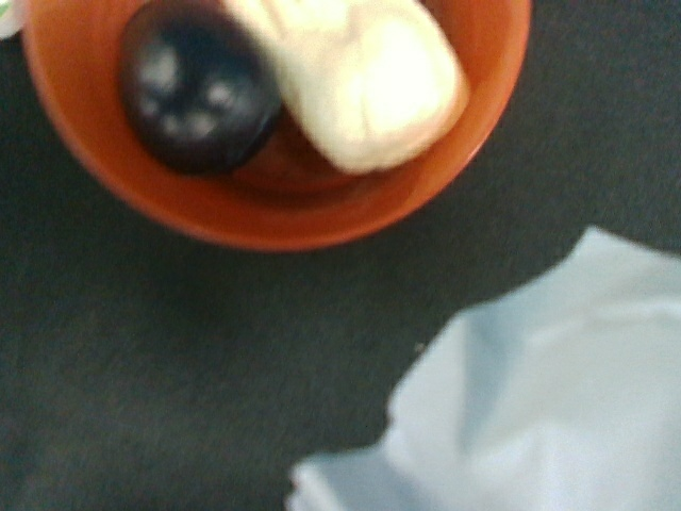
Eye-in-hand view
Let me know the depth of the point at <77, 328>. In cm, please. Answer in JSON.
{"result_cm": 20.4}
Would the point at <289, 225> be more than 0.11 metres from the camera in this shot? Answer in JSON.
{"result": true}
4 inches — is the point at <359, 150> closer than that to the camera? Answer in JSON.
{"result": false}
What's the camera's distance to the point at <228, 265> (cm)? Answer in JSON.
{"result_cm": 20.2}
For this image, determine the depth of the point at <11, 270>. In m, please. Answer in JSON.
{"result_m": 0.204}
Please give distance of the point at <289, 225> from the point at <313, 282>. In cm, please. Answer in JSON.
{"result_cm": 3.3}
